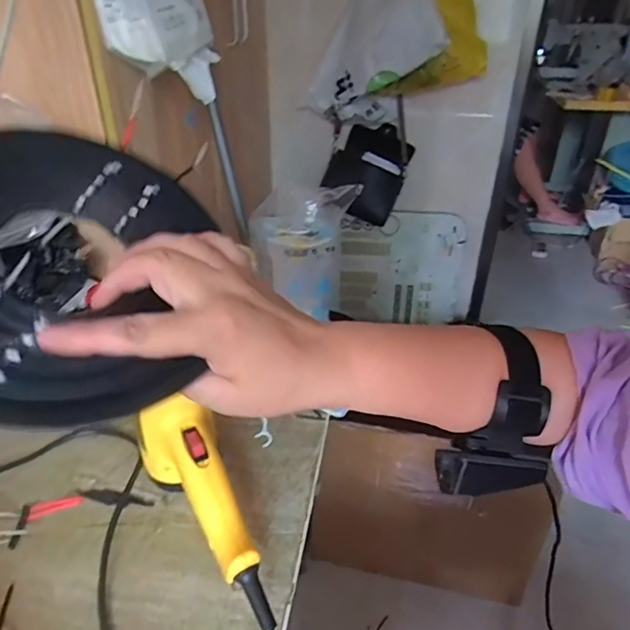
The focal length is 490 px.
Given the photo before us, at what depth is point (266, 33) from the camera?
1.221 meters

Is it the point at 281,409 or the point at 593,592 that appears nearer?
the point at 281,409

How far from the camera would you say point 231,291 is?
24.9 cm

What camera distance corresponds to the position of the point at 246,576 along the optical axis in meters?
0.376

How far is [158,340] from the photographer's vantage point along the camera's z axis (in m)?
0.229

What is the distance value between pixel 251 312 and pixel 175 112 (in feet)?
2.111

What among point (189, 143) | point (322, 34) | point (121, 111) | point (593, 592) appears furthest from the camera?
point (322, 34)

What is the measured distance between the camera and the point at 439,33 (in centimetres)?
103.8

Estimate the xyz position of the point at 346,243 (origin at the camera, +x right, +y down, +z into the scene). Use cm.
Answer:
(9.4, -21.4, 148.1)

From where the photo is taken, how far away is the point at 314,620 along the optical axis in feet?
3.263

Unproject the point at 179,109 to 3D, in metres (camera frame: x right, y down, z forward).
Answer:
(-0.215, -0.325, 0.782)

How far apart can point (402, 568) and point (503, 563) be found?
0.217 meters

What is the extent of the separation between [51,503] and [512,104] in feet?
4.215

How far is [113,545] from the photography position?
44.3 cm

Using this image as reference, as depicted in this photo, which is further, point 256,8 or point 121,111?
point 256,8

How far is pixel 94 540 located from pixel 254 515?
14.4 centimetres

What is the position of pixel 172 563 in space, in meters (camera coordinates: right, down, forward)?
(-0.125, 0.218, 0.433)

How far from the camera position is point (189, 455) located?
41.3cm

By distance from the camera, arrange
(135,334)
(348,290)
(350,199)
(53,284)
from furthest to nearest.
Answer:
(348,290)
(350,199)
(53,284)
(135,334)

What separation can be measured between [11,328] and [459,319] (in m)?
1.524

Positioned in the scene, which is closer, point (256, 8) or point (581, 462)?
point (581, 462)

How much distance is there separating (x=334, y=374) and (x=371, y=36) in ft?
3.647

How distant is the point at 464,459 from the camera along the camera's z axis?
31.2 centimetres
